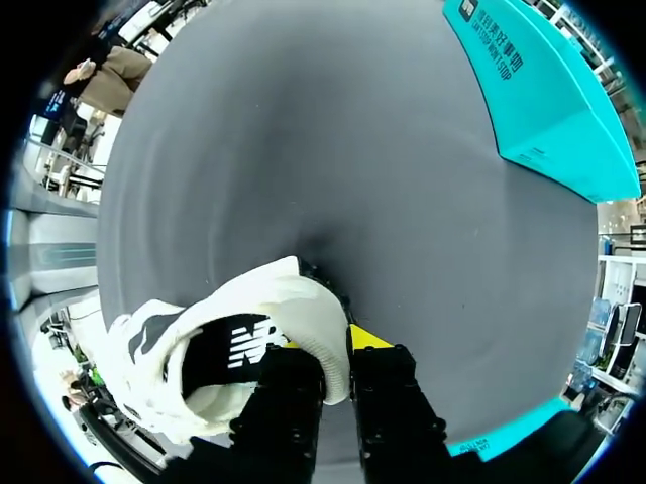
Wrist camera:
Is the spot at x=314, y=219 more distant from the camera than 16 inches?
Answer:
no
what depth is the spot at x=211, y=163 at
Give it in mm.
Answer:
about 185 millimetres
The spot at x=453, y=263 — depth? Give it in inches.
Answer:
about 7.0 inches
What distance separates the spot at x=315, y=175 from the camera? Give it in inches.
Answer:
about 7.1 inches
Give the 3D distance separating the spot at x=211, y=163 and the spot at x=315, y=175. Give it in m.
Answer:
about 0.119 metres
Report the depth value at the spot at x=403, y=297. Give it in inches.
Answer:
about 7.1 inches
